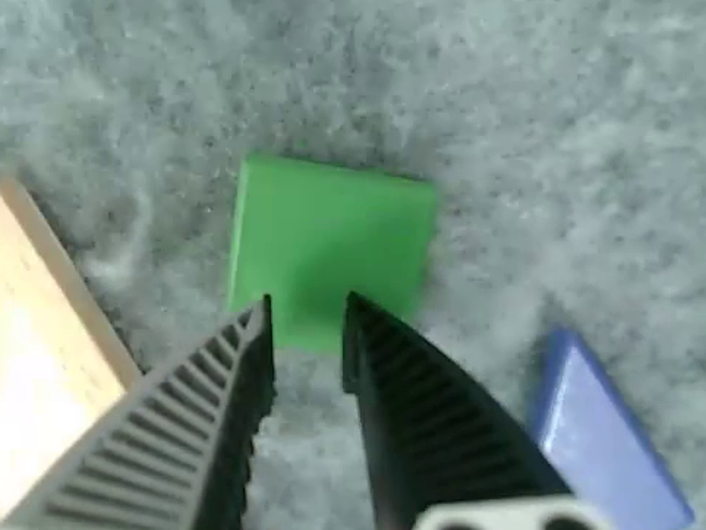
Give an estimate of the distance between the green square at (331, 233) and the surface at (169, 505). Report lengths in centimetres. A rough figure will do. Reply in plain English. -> Somewhere around 6 cm.
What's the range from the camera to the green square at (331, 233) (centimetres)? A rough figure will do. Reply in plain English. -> The green square at (331, 233) sits about 12 cm away.
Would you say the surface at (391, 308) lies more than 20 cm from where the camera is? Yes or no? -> no
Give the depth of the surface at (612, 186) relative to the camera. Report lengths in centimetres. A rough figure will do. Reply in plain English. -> Estimated at 12 cm.
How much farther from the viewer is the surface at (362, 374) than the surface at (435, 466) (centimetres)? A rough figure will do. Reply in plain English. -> Depth difference is 2 cm.
